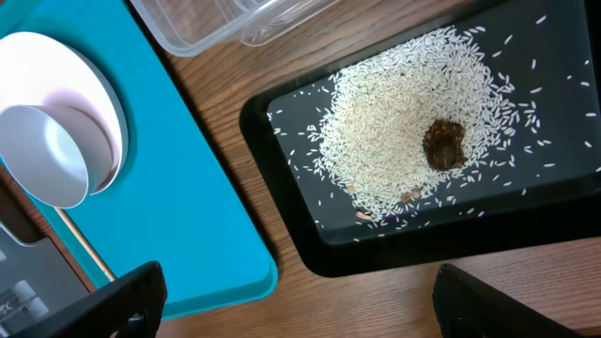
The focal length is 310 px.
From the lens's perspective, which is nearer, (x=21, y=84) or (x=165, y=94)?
(x=165, y=94)

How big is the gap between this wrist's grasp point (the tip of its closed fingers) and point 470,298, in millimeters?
47

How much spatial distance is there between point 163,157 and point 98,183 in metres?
0.079

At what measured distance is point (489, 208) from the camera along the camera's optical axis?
27.0 centimetres

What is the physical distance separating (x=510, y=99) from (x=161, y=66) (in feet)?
1.015

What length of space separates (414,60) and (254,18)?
13.7 cm

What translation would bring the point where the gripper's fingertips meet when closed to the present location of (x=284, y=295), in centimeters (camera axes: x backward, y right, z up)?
(-28.3, -1.7, -12.4)

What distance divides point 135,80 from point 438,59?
11.54 inches

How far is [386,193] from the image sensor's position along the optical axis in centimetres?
29.0

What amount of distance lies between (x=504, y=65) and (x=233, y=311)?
41.1 centimetres

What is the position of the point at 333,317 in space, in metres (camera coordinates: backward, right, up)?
(-0.370, 0.044, -0.183)

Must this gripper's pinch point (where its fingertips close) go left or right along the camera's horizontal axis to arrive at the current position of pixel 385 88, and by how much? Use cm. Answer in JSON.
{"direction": "right", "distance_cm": 7.3}

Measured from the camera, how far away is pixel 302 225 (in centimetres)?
31.6

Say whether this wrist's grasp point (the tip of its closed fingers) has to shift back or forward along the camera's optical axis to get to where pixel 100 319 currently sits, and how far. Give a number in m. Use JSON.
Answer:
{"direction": "back", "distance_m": 0.029}

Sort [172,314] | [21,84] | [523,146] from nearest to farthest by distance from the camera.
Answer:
[523,146]
[21,84]
[172,314]

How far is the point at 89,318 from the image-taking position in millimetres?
63

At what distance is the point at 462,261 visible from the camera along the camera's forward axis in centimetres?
29.8

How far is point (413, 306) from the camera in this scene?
333 millimetres

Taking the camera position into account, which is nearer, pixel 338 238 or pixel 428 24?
pixel 428 24

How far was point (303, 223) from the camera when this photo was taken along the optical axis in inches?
12.51

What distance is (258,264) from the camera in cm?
36.9

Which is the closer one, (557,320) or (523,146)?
(523,146)

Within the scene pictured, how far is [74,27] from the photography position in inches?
12.47

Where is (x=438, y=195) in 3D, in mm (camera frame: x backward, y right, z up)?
(-278, 128, -26)

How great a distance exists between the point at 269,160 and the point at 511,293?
0.888ft

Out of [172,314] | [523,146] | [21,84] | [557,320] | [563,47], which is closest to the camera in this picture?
[563,47]

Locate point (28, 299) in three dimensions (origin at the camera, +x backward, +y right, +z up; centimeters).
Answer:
(-42.5, -37.9, -18.6)
